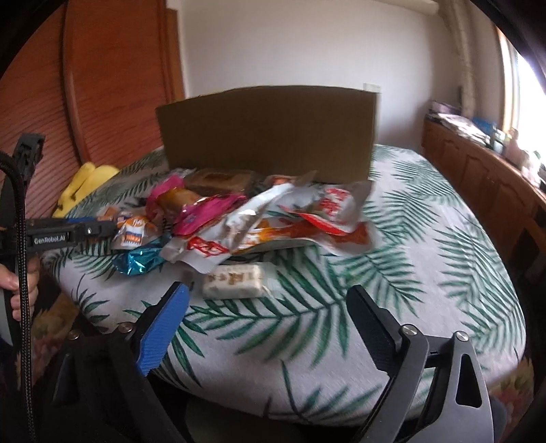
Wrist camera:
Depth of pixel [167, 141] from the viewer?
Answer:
28.0 cm
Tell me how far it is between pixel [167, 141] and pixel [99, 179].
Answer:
51.8 cm
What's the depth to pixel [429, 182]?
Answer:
25.8 cm
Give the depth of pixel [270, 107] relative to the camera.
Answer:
21.2 cm
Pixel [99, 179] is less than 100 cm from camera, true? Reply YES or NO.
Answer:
YES
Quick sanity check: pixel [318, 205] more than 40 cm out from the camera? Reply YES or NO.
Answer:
NO
